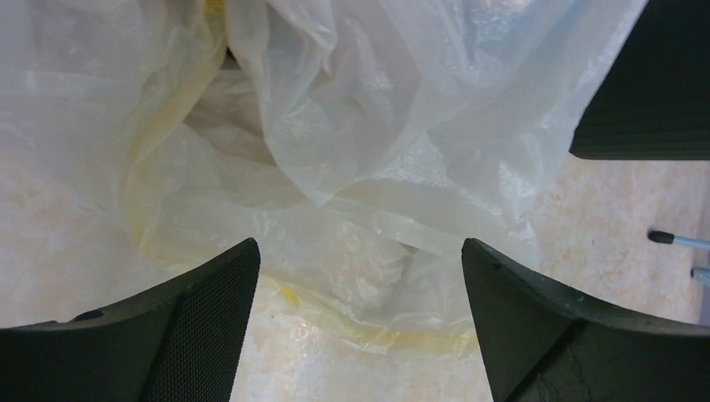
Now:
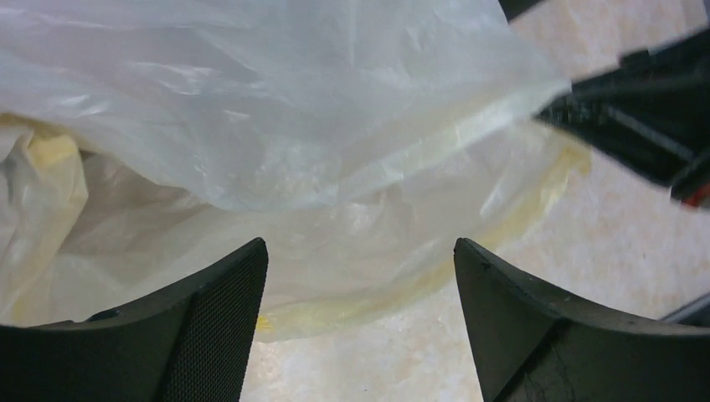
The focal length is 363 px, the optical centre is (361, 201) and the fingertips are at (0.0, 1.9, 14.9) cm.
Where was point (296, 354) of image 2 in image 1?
[317, 357]
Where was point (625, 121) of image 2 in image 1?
out of view
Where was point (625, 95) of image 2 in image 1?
out of view
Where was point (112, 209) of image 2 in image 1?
[231, 120]
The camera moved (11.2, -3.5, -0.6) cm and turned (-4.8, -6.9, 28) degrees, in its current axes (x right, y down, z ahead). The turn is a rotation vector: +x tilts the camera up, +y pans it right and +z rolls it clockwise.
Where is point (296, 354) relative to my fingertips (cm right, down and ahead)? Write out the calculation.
In image 1: (317, 357)
Lens distortion: small
Without the rotation = (317, 357) rotated by (4.8, 6.9, -28) degrees = (429, 316)
Disparity in x = 429 − 296 = 133 px
Pixels from centre = 429 − 361 = 68 px
Depth = (focal length × move right − pixels from centre × move ahead) ÷ disparity = (363 × 11.2 − 68 × (-0.6)) ÷ 133 = (4065.6 − (-40.8)) ÷ 133 = 4106.4 ÷ 133 = 30.9 cm
Right of the camera ≈ -5.5 cm
Down from the camera ≈ 13.2 cm
From the fingertips = (right, down, depth) − fingertips = (-5.5, 13.2, 30.9) − (0.0, 1.9, 14.9) = (-5.5, 11.3, 16.0) cm
Would closing now pinch that exact spot? no
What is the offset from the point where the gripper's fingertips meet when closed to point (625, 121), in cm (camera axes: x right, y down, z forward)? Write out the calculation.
In image 1: out of view, so can't triangulate
Estimated depth ≈ 18.5 cm
Right of the camera ≈ 13.7 cm
Down from the camera ≈ -4.1 cm
From the fingertips = (right, down, depth) − fingertips = (13.7, -4.1, 18.5) − (0.0, 1.9, 14.9) = (13.7, -6.0, 3.6) cm
Would closing now pinch that exact spot? no
